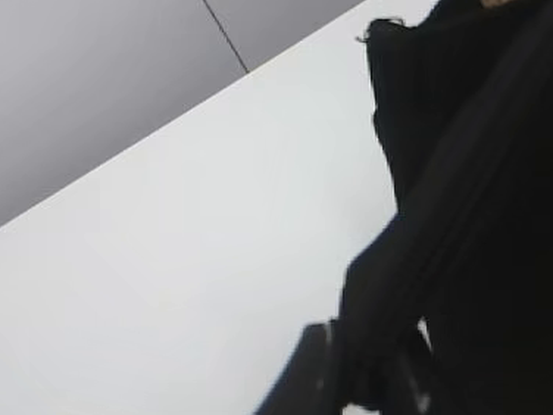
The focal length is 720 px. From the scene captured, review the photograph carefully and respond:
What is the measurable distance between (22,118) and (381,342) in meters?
0.527

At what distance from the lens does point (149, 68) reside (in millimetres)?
591

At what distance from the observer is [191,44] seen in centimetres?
59.2

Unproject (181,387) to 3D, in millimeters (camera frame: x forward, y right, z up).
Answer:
(374, -47, -90)

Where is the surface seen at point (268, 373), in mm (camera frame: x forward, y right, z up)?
(353, -4, -80)

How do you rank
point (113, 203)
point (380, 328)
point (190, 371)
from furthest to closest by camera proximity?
point (113, 203), point (190, 371), point (380, 328)

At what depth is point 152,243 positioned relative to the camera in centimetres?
44.8

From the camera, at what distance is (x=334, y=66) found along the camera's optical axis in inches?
18.47

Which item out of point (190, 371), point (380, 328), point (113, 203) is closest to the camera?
point (380, 328)

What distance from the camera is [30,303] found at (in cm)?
46.9

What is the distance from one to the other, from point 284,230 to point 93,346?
0.411 ft

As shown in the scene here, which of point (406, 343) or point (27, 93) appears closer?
point (406, 343)

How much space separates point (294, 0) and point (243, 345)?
33.7 cm

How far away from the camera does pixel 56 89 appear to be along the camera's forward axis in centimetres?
57.5

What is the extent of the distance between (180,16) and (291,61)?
12.6 centimetres

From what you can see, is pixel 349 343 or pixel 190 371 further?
pixel 190 371

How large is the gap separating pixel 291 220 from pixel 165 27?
24.6cm

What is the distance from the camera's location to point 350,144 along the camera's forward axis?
418mm

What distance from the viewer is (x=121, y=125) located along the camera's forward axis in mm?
614

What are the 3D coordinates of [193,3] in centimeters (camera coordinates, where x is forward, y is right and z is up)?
(57.2, -6.4, 16.0)

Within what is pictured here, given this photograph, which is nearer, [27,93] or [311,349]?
[311,349]

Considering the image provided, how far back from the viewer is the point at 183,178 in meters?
0.471

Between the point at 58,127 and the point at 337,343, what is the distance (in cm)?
52.5
